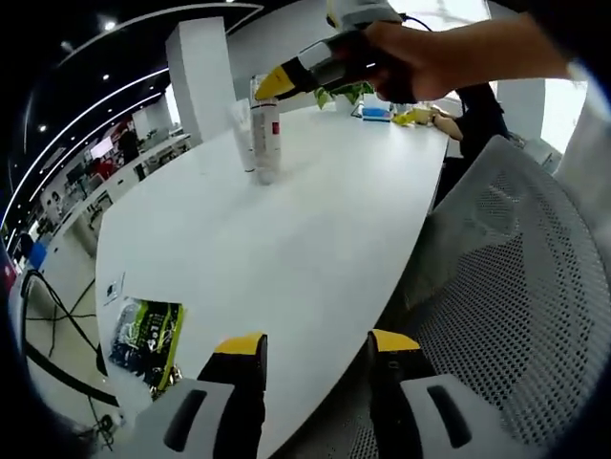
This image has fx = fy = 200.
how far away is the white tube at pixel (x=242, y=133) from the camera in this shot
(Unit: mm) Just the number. 332
